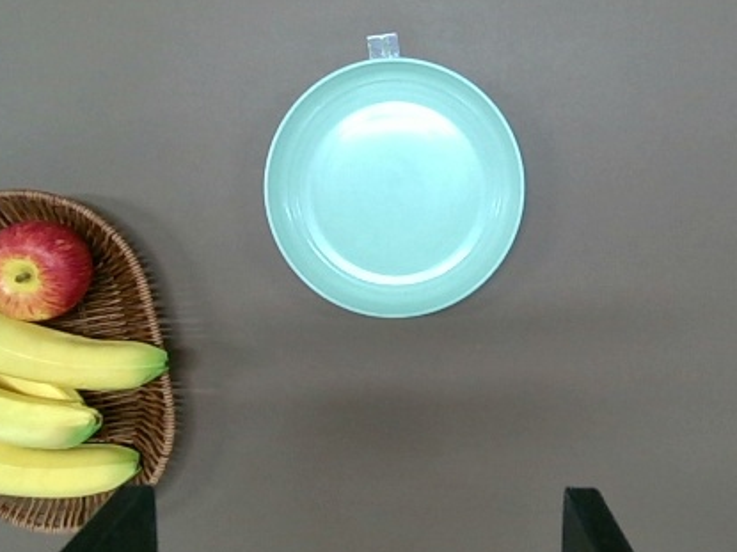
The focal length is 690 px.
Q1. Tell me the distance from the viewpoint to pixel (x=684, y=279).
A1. ~534 millimetres

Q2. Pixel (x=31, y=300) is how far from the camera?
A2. ~510 millimetres

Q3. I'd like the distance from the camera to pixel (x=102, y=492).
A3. ~583 millimetres

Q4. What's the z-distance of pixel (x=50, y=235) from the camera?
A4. ~513 millimetres

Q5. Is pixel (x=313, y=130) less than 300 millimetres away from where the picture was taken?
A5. no

